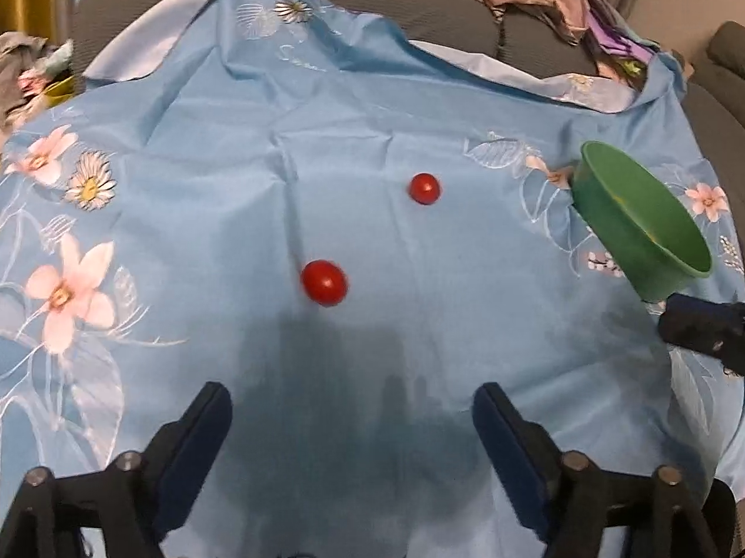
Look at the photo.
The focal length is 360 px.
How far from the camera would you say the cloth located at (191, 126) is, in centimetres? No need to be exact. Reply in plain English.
Looking through the camera, the cloth located at (191, 126) is about 28cm away.
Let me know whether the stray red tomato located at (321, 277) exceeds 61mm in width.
no
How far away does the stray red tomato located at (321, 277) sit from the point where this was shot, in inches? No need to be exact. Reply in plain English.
Along the camera's viewing axis, the stray red tomato located at (321, 277) is 8in out.
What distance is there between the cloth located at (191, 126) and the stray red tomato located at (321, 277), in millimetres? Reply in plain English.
The cloth located at (191, 126) and the stray red tomato located at (321, 277) sit about 203mm from each other.
